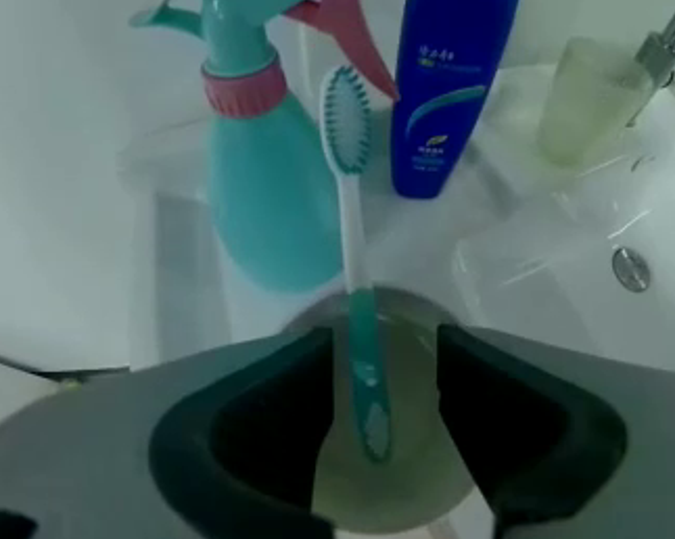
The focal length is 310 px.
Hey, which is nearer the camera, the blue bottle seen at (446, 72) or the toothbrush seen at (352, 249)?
the toothbrush
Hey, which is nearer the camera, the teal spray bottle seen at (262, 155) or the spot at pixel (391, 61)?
the teal spray bottle seen at (262, 155)
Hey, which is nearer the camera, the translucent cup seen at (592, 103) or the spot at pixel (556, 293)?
the translucent cup seen at (592, 103)
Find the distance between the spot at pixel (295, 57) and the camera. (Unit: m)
0.184 m
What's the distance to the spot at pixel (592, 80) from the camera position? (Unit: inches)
5.8 in
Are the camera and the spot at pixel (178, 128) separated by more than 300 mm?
no
